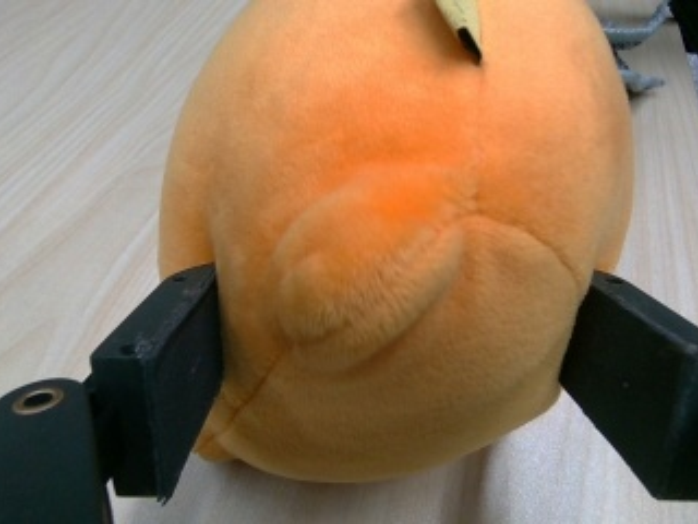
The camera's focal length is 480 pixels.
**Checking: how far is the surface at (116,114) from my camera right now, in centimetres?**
About 25.2 cm

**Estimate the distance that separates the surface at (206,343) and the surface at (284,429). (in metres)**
About 0.021 m

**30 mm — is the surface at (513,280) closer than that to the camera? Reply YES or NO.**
NO

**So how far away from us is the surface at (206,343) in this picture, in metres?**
About 0.081 m

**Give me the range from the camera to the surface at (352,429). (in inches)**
About 3.2 in

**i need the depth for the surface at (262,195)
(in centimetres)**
About 7.6 cm

